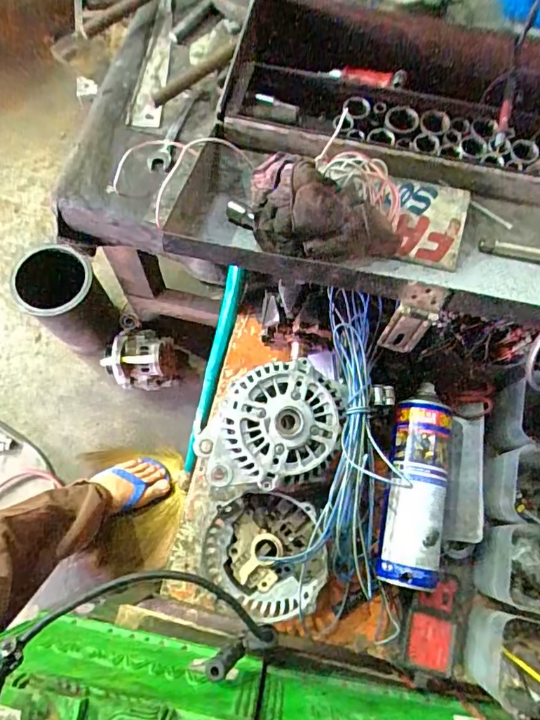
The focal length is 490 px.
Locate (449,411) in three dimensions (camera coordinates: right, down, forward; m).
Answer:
(0.211, 0.061, 0.581)

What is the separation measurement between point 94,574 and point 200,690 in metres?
0.586

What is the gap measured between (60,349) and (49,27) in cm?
109.6

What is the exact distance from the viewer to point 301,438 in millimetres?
528

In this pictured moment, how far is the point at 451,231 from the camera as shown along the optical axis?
0.561 meters

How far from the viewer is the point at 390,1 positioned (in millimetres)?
720

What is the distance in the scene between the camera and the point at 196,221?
23.16 inches

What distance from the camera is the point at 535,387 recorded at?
590mm

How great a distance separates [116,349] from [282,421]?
64.5cm

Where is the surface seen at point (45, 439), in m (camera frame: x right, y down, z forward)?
(-0.531, 0.188, 1.166)

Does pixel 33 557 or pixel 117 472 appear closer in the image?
pixel 33 557

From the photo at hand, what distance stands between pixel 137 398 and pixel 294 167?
803mm

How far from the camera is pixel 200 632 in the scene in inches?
25.79

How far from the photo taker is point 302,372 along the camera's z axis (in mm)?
546

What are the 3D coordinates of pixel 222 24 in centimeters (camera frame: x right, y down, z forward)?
(-7.3, -51.8, 76.4)

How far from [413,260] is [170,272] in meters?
0.775

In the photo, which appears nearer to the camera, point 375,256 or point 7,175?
point 375,256

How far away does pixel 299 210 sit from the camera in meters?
0.509

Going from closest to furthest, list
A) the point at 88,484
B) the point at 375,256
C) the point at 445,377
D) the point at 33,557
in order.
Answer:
1. the point at 375,256
2. the point at 445,377
3. the point at 33,557
4. the point at 88,484

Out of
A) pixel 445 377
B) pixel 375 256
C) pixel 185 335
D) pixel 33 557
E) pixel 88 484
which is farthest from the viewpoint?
pixel 185 335

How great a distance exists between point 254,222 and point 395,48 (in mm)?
493

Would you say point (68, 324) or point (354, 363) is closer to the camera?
point (354, 363)

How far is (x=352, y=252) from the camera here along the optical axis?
54.3 centimetres
